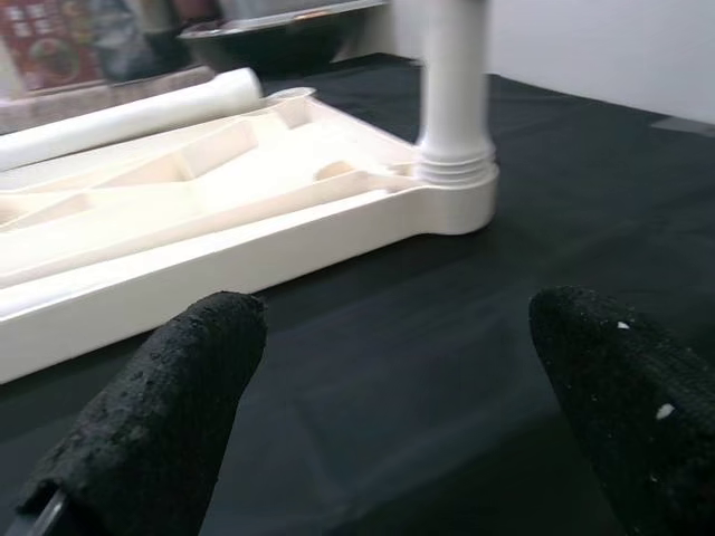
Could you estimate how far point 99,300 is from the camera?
0.215 metres

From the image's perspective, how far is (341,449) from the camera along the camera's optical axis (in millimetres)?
179

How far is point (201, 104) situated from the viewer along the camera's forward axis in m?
0.442

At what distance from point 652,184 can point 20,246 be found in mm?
421

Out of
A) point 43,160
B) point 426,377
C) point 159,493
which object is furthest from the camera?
point 43,160

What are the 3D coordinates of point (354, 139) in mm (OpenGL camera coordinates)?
(-6, 108, -381)

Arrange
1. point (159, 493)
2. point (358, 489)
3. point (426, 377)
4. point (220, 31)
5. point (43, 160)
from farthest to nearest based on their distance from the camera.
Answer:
point (220, 31) → point (43, 160) → point (426, 377) → point (358, 489) → point (159, 493)

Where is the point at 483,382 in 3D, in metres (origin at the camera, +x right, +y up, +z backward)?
(0.052, -0.049, -0.198)

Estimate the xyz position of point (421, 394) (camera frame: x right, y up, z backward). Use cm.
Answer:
(2.6, -5.4, -19.6)

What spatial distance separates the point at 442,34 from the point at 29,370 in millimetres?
263

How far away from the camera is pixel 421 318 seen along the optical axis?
0.766 feet

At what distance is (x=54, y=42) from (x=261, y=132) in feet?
2.455

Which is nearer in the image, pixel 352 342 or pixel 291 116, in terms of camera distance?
pixel 352 342

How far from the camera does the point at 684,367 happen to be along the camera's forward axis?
65 millimetres

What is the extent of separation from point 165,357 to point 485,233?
0.250 metres

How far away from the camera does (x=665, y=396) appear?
2.47 inches

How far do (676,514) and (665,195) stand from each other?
30.8cm

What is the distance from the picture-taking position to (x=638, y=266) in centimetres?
25.0

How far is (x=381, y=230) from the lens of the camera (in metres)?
0.275

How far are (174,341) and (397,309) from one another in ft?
0.578

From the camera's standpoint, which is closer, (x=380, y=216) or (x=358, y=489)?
(x=358, y=489)

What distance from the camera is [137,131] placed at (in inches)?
16.78

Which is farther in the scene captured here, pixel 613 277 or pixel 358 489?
pixel 613 277
